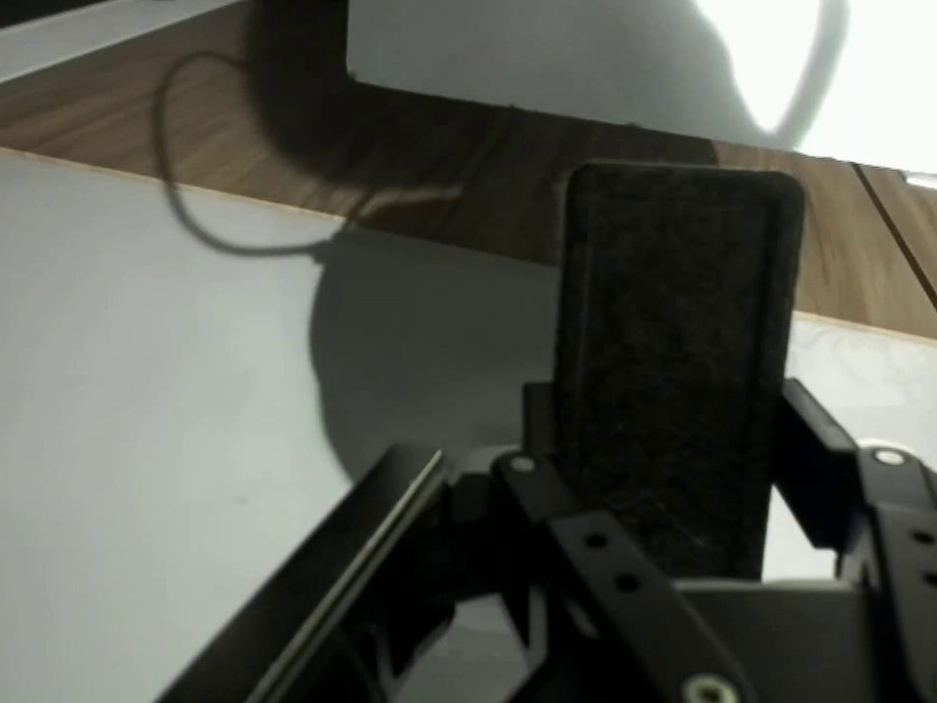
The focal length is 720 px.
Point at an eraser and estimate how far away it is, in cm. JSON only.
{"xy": [684, 332], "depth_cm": 16.0}
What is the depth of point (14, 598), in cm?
28.9
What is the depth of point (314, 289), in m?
0.501
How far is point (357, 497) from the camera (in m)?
0.112
